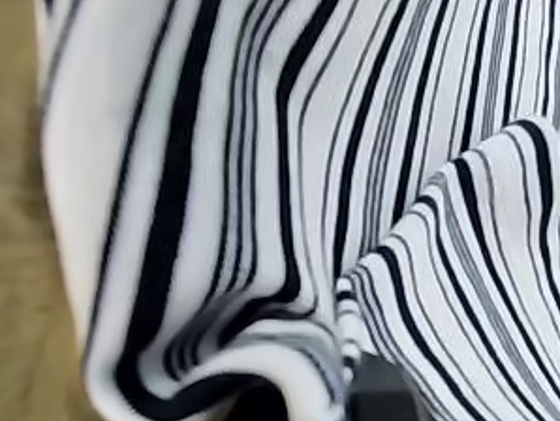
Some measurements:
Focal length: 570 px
How much distance separates the camera from pixel (401,331)?

Approximately 12.4cm.

Point to the fabric. Write "unknown" for anything that's not in the picture.

(316,405)

Are the camera and pixel (15,393) separated by more than 3.9cm?

Yep

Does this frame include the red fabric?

Nope

